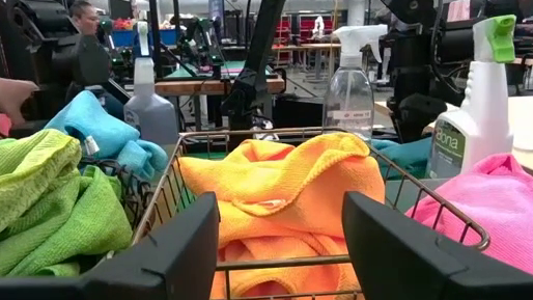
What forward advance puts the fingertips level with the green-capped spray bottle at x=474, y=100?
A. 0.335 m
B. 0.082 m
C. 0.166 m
A.

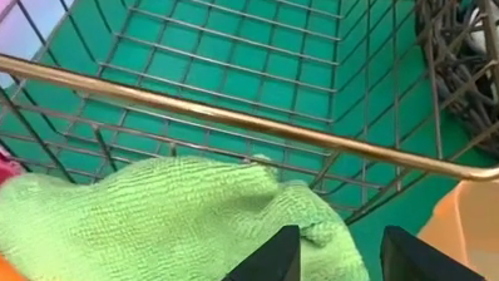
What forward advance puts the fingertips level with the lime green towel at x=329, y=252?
0.008 m

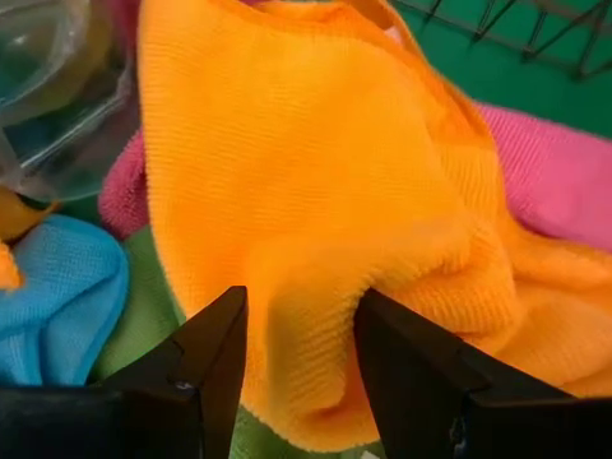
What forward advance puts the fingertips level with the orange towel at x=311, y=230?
0.017 m

